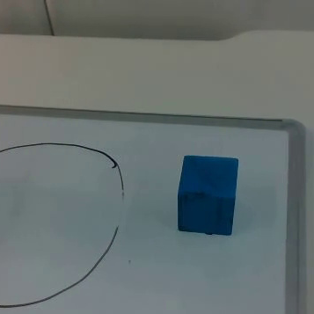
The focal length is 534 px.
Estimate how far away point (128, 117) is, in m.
0.60
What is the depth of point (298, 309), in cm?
42.4
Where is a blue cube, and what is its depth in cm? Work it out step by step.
Pixel: (207, 193)
Endpoints: (203, 233), (210, 157)
Apparent size = sqrt((210 - 203)^2 + (233 - 157)^2) = 76 px
True size ≈ 6.8 cm
Distance from the camera = focal length * true size / apparent size = 534 * 6.8 / 76 = 47.8 cm
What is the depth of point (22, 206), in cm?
51.9
